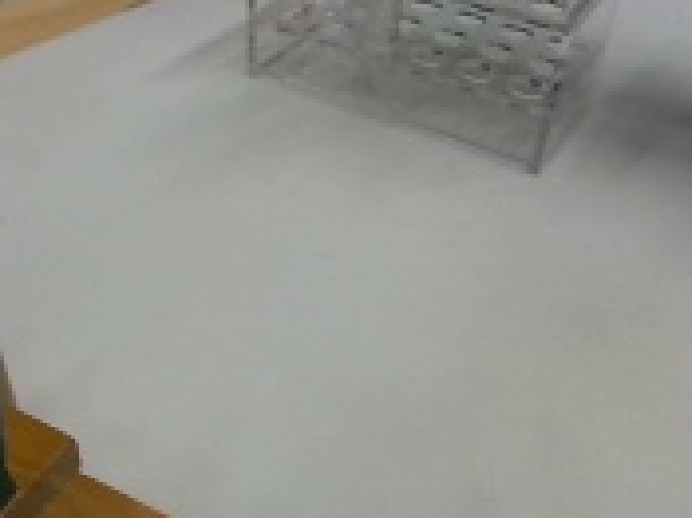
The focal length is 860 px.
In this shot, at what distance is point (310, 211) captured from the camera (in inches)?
13.96

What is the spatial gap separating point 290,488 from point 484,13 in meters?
0.21

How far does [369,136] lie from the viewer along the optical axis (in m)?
0.40

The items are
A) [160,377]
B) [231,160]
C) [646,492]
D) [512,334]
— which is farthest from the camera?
[231,160]

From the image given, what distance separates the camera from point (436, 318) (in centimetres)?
31.1

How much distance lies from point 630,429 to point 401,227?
0.397 feet

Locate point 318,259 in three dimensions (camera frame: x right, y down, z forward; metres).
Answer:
(-0.011, 0.000, 0.332)

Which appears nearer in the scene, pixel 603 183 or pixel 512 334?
pixel 512 334

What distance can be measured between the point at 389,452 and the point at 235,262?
0.10 m

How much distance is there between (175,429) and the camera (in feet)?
0.87

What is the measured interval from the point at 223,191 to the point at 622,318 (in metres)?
0.17

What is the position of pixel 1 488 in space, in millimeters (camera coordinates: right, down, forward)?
(-35, 23, 86)

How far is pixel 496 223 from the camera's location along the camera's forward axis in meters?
0.36

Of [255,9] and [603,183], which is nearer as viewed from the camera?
[603,183]

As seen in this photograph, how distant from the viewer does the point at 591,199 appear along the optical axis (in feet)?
1.23

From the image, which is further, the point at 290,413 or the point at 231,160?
the point at 231,160

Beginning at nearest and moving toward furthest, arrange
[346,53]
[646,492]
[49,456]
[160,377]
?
[49,456], [646,492], [160,377], [346,53]

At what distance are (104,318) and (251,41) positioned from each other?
0.580 feet

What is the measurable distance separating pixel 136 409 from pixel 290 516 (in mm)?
62

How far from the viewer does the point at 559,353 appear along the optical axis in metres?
0.30

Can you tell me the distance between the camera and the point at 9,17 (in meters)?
0.51

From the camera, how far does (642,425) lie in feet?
0.92

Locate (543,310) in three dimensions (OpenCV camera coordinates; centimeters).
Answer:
(7.3, 1.9, 31.8)
